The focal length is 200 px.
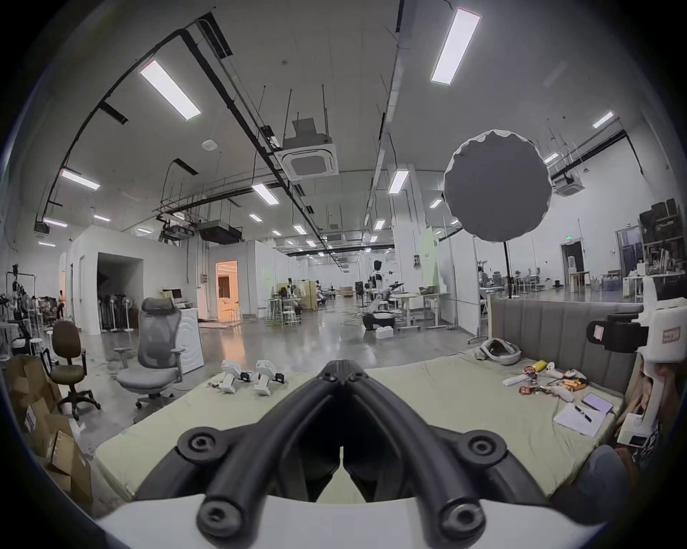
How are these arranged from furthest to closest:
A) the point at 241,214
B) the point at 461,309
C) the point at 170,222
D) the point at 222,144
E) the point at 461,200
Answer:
the point at 241,214 → the point at 170,222 → the point at 222,144 → the point at 461,309 → the point at 461,200

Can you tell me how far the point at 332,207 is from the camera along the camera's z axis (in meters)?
8.753

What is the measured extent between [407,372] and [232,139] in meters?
6.353

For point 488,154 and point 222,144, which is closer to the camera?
point 488,154

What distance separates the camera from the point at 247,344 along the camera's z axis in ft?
12.650

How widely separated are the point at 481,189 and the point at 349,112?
4656 mm

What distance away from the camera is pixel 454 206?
127.9 cm

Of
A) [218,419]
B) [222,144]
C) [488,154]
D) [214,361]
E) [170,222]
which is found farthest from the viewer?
[170,222]

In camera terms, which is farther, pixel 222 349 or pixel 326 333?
pixel 326 333

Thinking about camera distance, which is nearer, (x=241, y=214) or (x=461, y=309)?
(x=461, y=309)

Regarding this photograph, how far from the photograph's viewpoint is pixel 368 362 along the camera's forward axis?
2590 mm

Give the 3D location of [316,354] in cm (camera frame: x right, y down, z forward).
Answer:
(-44.9, 129.7, 315.4)

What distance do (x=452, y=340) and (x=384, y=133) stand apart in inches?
171.43

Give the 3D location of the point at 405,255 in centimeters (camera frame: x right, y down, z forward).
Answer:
(204.9, -67.2, 645.4)

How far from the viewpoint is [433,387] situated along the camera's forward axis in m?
0.854

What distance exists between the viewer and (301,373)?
121.0cm

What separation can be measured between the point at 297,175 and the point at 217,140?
318.3 cm

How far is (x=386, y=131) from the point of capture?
3617mm

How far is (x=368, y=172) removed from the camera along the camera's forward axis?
6.754 meters

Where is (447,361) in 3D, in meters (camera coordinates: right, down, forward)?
(0.671, 0.558, 1.124)

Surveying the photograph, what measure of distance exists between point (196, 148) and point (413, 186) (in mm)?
7197

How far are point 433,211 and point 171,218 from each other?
32.394 ft

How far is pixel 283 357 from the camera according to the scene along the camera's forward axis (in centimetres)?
302.3
